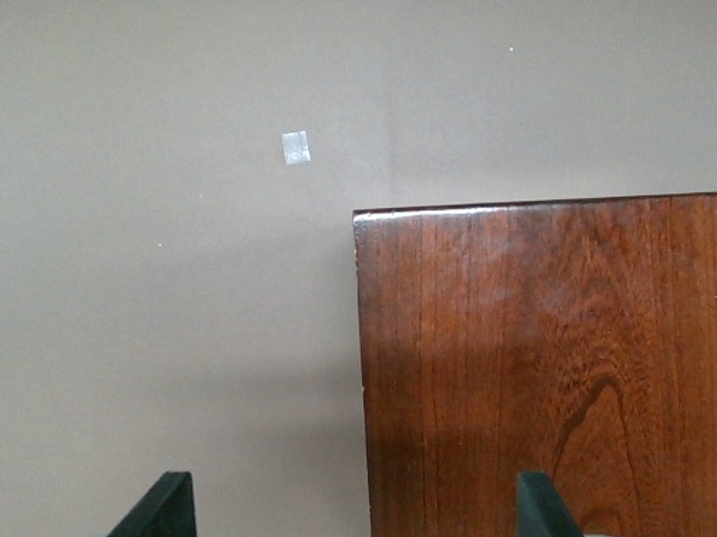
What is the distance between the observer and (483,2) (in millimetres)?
534

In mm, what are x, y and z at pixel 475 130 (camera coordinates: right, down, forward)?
(114, -133, 541)

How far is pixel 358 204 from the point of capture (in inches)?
21.53

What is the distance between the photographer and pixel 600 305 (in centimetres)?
34.1

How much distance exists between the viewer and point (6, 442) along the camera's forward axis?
56.9 cm

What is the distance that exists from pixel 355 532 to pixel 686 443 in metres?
0.348

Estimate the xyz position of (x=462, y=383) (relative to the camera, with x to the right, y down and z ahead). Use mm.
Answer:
(66, 73, 345)

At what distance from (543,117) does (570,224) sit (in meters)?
0.237

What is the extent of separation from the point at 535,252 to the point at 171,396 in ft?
1.309

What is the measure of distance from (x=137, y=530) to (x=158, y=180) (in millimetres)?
476

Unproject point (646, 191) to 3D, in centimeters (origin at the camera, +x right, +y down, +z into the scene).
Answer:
(28.3, -7.5, 53.9)

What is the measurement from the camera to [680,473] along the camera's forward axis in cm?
34.6

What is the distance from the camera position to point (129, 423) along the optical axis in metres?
0.565

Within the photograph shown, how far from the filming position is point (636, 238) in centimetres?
33.9

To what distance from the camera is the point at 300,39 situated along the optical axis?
0.539m

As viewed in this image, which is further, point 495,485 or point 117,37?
point 117,37

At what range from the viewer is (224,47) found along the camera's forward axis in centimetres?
54.1

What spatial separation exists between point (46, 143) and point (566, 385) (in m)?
0.522

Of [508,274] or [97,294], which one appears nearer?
[508,274]

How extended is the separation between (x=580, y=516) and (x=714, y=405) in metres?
0.112

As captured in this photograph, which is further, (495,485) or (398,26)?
(398,26)
